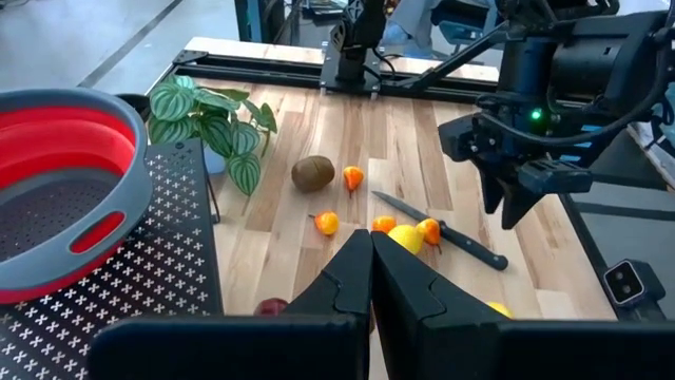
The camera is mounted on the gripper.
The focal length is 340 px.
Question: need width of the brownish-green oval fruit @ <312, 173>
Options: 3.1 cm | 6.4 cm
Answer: 6.4 cm

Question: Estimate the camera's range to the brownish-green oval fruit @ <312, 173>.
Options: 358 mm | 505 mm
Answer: 505 mm

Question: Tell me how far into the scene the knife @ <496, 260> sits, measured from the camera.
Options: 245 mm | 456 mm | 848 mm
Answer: 456 mm

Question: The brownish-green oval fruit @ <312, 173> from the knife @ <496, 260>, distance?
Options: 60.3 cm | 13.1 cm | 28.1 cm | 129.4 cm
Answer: 28.1 cm

